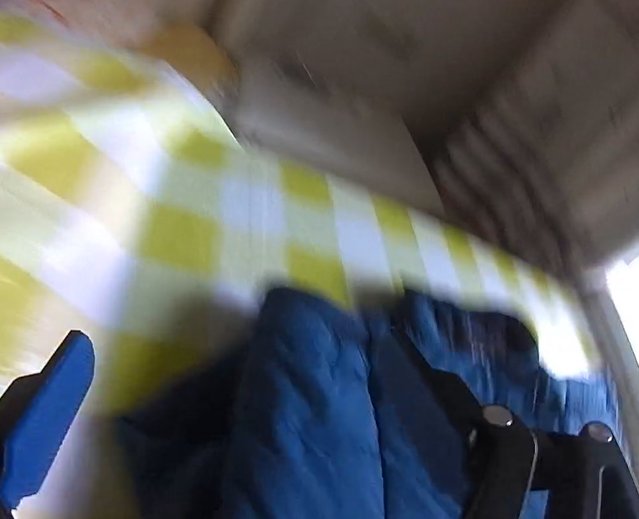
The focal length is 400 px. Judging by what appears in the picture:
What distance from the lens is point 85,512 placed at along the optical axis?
0.147 metres

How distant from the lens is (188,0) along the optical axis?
767 mm

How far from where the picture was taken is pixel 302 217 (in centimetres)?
36.9

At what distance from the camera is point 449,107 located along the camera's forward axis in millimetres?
1136

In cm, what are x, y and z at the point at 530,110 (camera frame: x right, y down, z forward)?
(52.6, -33.4, 83.2)

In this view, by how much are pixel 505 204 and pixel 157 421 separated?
3.164 ft

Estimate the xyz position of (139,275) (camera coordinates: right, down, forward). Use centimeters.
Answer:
(-11.5, 1.2, 24.2)

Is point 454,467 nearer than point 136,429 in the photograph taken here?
Yes

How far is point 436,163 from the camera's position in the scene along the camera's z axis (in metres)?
1.033

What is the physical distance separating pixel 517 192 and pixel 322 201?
2.396 feet

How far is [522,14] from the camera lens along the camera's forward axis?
2.959 ft

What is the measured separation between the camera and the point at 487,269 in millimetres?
523

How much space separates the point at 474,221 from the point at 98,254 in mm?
951

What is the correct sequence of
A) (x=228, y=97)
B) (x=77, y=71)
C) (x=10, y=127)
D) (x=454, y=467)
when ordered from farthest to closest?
(x=228, y=97)
(x=77, y=71)
(x=10, y=127)
(x=454, y=467)

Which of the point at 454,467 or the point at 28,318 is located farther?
the point at 28,318

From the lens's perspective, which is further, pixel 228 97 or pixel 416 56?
pixel 416 56

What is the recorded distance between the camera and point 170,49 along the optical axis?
2.334 ft

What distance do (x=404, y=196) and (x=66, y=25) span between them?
0.744 m

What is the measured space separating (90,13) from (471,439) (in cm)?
75.9

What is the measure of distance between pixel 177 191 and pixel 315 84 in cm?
76.4

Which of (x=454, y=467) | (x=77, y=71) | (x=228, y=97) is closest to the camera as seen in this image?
(x=454, y=467)

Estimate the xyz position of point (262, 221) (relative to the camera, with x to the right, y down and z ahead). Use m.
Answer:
(-0.048, -0.032, 0.336)

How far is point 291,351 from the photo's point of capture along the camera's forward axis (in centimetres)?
19.8
